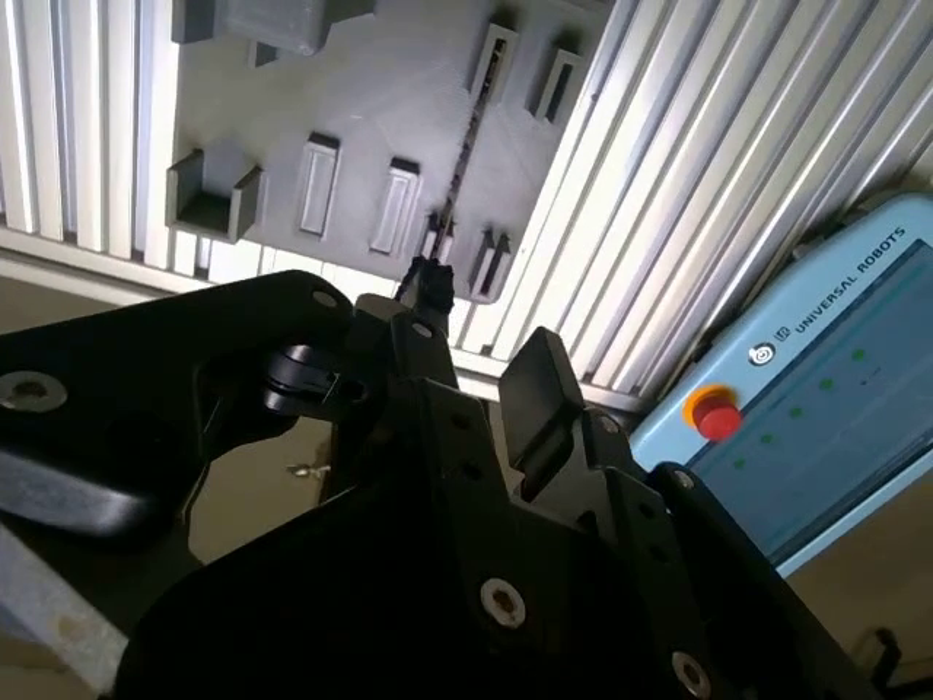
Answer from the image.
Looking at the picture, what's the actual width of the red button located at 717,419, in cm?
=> Around 3 centimeters across.
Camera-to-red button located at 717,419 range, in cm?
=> I'd say 37 centimeters.
